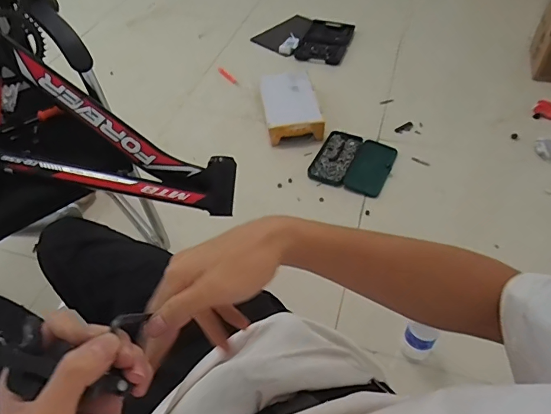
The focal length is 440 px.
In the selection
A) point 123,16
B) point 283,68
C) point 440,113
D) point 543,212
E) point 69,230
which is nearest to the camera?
point 69,230

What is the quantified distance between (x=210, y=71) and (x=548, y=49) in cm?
129.0

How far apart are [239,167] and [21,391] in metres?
1.239

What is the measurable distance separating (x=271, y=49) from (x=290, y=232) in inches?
68.87

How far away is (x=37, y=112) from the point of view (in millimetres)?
930

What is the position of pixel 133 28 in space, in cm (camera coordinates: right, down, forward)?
(-70.6, -88.7, 213.9)

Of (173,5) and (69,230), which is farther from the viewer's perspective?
(173,5)

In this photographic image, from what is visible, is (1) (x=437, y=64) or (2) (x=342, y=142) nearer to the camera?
(2) (x=342, y=142)

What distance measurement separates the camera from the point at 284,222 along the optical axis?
350 millimetres

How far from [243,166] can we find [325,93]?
0.417 meters

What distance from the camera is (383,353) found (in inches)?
41.59

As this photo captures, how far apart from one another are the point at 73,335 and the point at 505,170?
1529mm

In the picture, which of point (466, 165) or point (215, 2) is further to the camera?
point (215, 2)

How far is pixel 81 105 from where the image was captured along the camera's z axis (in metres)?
0.807

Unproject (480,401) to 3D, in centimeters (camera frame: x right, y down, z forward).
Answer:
(12.5, 11.9, 27.5)

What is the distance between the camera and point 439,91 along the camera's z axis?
1.590 m

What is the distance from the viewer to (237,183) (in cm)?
144.6

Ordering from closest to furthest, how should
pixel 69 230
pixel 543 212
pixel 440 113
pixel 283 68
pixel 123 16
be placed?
1. pixel 69 230
2. pixel 543 212
3. pixel 440 113
4. pixel 283 68
5. pixel 123 16

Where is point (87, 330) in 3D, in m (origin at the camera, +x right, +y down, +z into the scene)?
(-0.112, 0.073, 0.253)

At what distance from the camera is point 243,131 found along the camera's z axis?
1.500 metres

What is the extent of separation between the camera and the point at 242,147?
58.03 inches

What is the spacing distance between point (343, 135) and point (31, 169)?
102.0 centimetres

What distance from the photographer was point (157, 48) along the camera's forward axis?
203.1 cm
